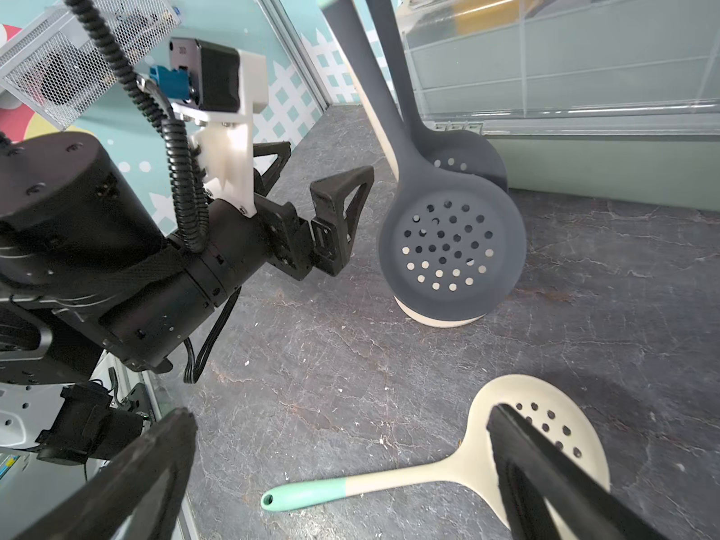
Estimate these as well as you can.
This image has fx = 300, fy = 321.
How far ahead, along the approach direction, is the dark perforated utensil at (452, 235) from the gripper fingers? About 0.152m, forward only.
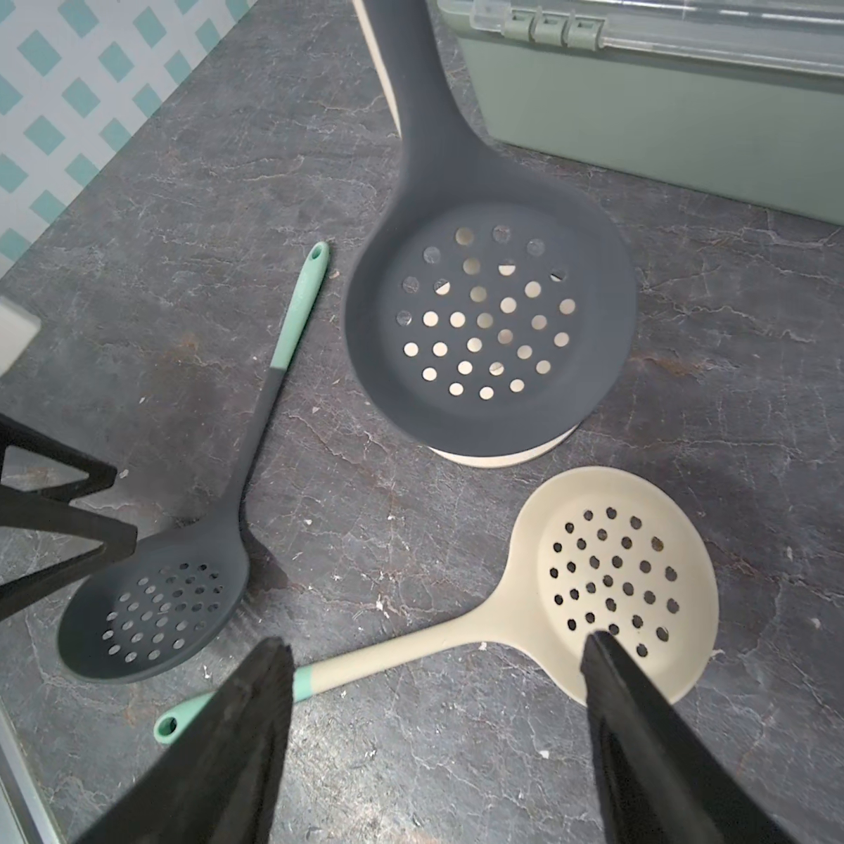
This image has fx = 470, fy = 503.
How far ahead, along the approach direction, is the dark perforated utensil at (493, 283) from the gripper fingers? About 0.121m, forward only.
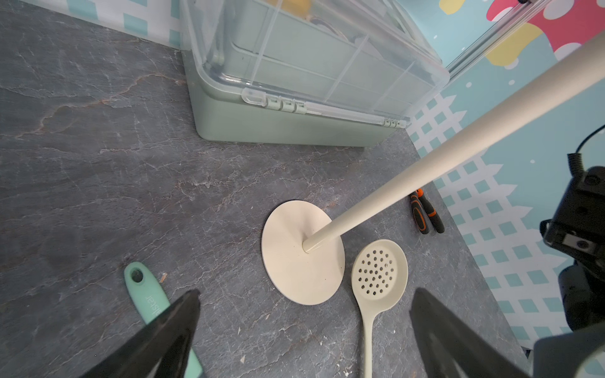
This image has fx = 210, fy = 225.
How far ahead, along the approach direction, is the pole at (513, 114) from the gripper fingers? About 0.057m, forward only.
